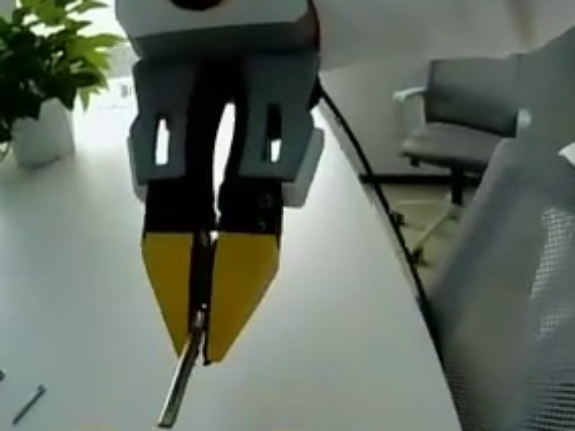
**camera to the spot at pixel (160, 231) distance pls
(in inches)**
About 6.1 in

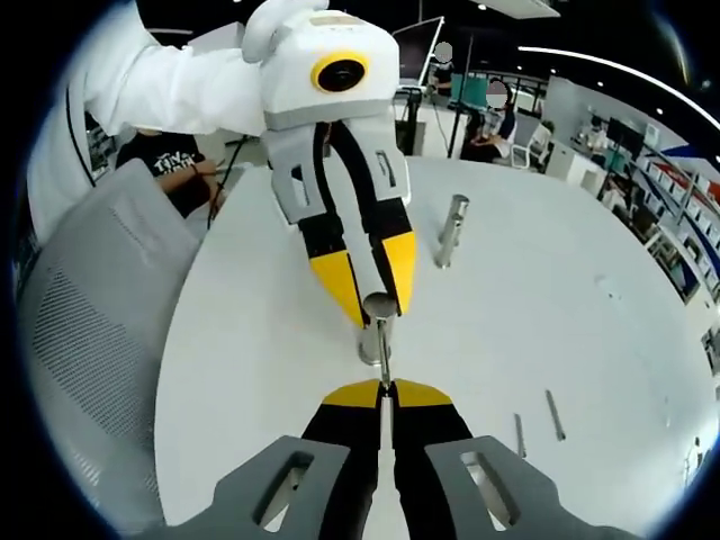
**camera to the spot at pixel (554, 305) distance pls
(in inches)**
About 8.8 in

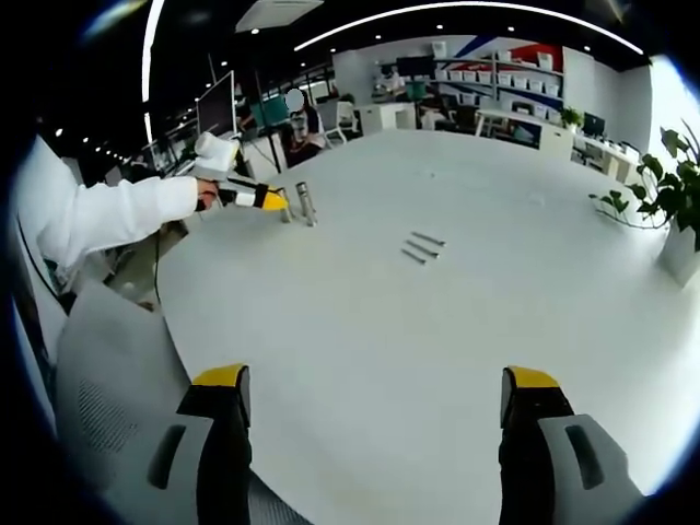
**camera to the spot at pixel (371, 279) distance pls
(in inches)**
About 10.9 in

